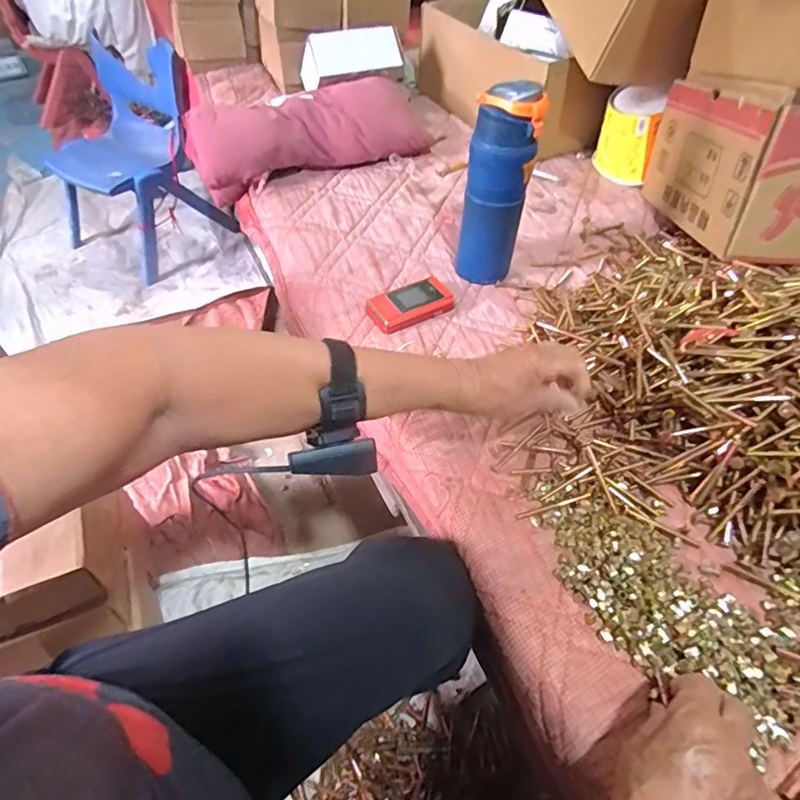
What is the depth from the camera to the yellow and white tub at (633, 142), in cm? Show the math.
Edge pixels: (641, 86), (613, 183)
True size across the view: about 16.8 cm
Apparent size = sqrt((641 - 613)^2 + (183 - 86)^2) = 101 px
Focal length: about 520 px
Distance = focal length * true size / apparent size = 520 * 16.8 / 101 = 86.5 cm
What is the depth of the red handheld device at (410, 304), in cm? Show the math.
Edge pixels: (371, 319), (448, 289)
True size across the view: about 10.4 cm
Apparent size = sqrt((448 - 371)^2 + (319 - 289)^2) = 83 px
Distance = focal length * true size / apparent size = 520 * 10.4 / 83 = 65.2 cm
